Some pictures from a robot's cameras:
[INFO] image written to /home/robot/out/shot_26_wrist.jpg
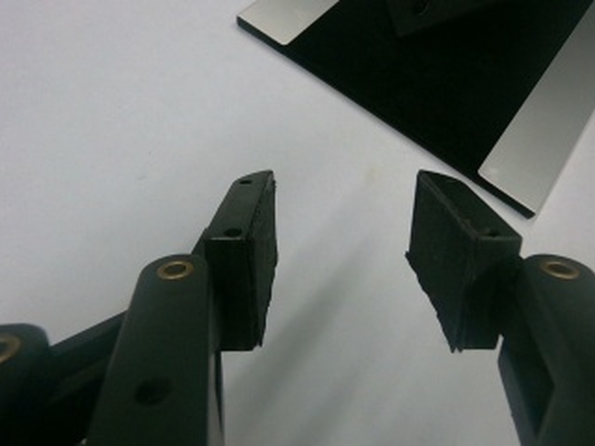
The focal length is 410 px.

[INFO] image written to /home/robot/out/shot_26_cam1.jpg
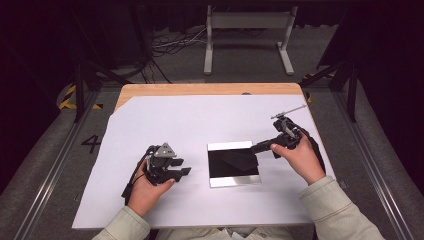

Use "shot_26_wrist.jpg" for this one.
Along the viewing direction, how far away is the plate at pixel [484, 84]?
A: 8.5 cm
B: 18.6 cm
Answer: B
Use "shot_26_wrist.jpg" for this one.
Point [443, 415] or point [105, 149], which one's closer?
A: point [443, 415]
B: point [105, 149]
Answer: A
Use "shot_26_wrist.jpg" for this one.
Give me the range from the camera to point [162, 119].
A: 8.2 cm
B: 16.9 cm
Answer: B
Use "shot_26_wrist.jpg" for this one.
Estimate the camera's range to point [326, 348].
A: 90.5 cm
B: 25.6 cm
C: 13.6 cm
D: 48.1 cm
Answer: C
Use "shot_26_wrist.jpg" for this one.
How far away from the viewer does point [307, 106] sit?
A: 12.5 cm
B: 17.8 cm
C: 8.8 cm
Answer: B
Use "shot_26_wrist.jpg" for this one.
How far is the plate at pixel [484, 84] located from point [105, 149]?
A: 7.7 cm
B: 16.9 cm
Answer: B
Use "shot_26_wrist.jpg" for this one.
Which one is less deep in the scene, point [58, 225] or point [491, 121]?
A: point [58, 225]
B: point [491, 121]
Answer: A
